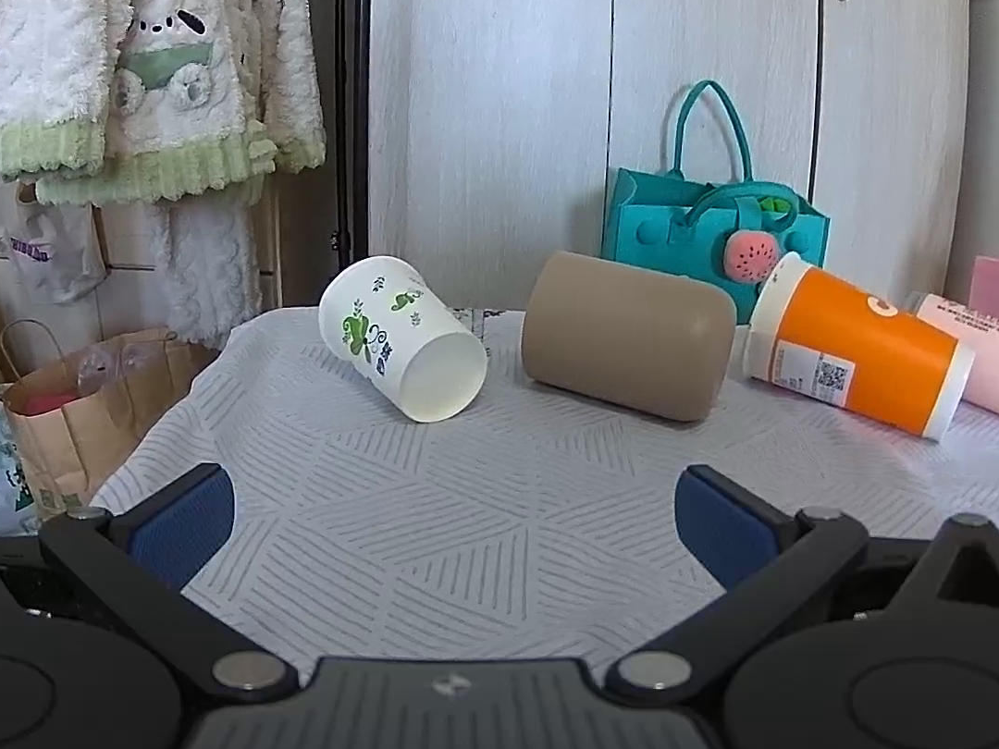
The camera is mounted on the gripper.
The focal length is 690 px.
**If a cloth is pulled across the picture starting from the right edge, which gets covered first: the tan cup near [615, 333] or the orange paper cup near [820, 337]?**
The orange paper cup

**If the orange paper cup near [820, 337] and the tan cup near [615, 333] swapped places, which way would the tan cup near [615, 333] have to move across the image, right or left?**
Right

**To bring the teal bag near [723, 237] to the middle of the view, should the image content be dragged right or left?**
Left

